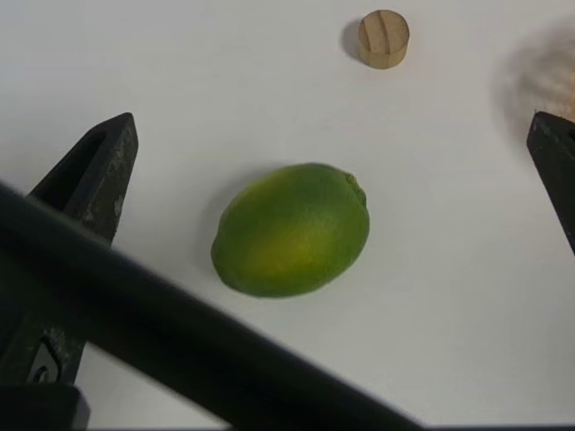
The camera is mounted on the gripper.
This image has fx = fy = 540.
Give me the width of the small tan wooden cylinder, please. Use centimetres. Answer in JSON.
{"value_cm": 3}
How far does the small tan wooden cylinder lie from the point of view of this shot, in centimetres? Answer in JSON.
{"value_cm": 33}
